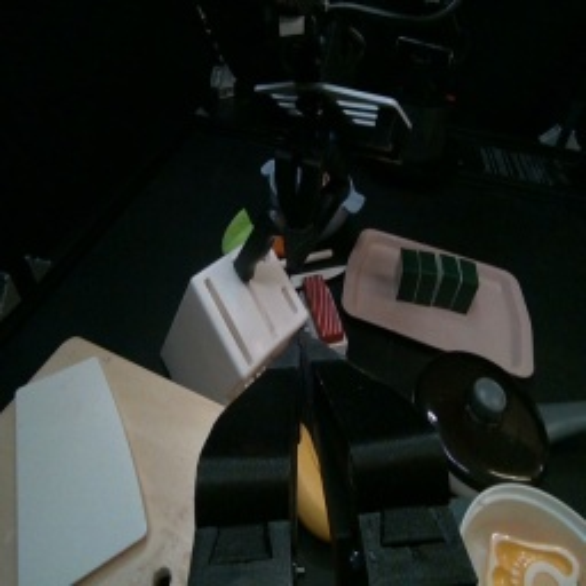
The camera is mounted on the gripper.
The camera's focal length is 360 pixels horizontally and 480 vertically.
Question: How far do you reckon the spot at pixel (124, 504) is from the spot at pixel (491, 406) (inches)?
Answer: Around 11.1 inches.

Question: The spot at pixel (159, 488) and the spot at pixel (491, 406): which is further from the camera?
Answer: The spot at pixel (491, 406).

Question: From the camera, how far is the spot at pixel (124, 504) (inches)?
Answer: Around 7.1 inches.

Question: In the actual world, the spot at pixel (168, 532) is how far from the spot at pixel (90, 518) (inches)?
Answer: Around 1.5 inches.

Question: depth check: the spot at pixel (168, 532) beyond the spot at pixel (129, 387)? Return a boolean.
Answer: False

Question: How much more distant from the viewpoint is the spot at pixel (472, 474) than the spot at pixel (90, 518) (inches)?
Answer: Around 4.4 inches.

